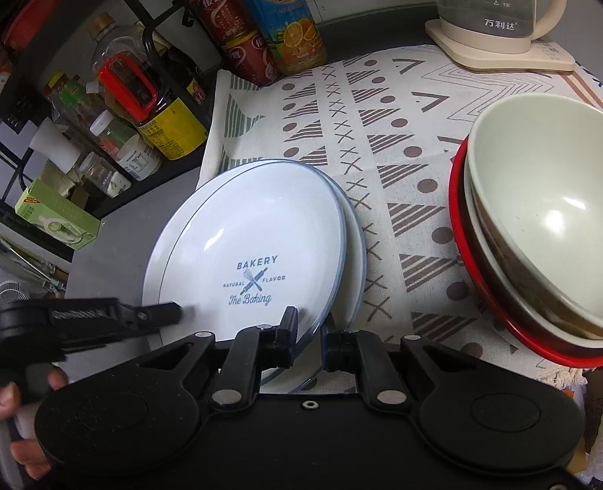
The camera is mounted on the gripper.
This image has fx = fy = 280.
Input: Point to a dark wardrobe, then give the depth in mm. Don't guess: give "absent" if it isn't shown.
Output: absent
